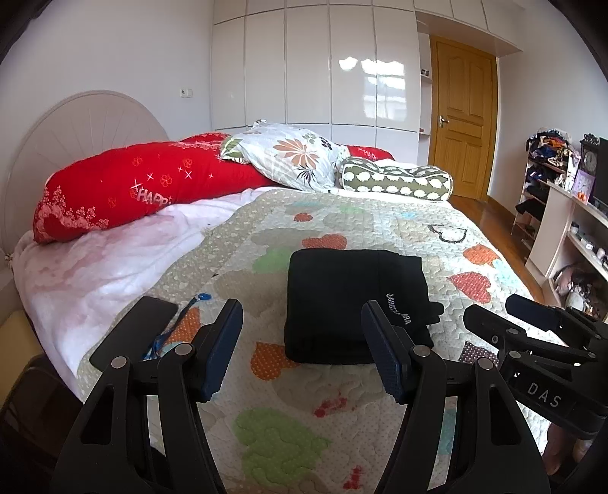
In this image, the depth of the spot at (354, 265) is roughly 0.3 m.
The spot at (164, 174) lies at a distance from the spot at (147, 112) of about 1.3 m.
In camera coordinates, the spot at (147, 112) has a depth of 1.3 m.
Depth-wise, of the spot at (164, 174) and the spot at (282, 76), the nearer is the spot at (164, 174).
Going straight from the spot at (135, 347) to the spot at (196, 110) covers 2.4 m.
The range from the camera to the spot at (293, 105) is 1.9 m.
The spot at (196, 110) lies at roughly 1.9 m from the camera.
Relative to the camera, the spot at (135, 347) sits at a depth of 0.2 m.
